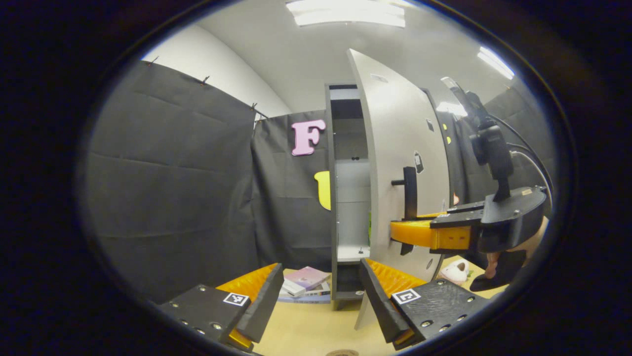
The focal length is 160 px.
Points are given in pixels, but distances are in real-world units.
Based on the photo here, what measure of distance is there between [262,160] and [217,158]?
41.4 cm

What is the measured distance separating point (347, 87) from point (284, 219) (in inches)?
40.71

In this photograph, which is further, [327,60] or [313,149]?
[327,60]

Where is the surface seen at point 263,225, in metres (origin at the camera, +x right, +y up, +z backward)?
(-0.403, -0.401, -1.138)

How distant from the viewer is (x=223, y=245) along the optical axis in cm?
81.0

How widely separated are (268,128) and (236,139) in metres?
0.375

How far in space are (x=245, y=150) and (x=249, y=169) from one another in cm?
20.0

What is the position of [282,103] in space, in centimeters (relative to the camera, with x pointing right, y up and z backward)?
(-65.9, 174.4, -276.1)

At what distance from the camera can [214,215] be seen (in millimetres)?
810

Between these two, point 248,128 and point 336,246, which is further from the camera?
point 248,128

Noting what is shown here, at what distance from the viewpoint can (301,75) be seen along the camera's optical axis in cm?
209.1

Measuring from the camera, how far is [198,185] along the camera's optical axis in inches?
28.87

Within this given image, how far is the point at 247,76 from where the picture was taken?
1.597m

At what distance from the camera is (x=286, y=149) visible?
51.49 inches

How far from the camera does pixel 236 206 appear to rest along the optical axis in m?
1.003

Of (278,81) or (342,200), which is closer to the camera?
(342,200)

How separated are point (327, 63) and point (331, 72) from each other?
10.10 inches

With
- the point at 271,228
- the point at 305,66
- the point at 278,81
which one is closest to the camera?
the point at 271,228

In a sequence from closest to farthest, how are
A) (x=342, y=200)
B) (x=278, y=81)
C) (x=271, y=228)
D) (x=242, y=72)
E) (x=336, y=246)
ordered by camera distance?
(x=336, y=246) → (x=342, y=200) → (x=271, y=228) → (x=242, y=72) → (x=278, y=81)

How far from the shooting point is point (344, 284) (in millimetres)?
499

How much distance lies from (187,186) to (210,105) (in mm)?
687

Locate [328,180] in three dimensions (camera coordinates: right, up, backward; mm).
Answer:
(94, -4, -1156)

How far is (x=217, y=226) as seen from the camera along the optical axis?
812 mm
